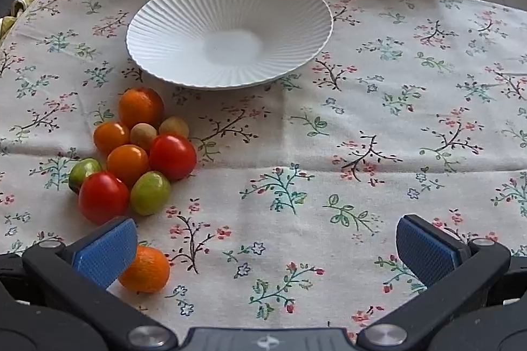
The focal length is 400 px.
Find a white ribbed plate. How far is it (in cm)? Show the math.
Position in the image: (238, 30)
Endpoints: (126, 44), (332, 18)
Span in pixels = sqrt((332 - 126)^2 + (44 - 18)^2) = 208 px
Physical span: about 21.1 cm
Distance from the camera = focal length * physical span / span in pixels = 400 * 21.1 / 208 = 40.6 cm
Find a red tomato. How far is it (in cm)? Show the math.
Position in the image: (172, 154)
Endpoints: (152, 144), (194, 168)
Span in pixels = sqrt((194 - 152)^2 + (168 - 144)^2) = 48 px
Physical span: about 3.8 cm
Distance from the camera = focal length * physical span / span in pixels = 400 * 3.8 / 48 = 31.7 cm
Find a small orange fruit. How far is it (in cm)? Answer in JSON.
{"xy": [148, 273], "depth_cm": 23.8}
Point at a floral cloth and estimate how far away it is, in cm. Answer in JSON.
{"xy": [459, 112], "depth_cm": 35.6}
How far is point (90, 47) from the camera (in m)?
0.459
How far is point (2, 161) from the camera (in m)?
0.338
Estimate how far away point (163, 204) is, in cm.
29.4
